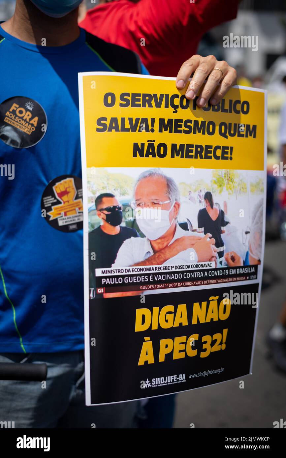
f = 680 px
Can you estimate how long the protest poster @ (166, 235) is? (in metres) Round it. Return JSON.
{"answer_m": 0.42}
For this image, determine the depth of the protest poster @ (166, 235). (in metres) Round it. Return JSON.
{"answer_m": 0.90}
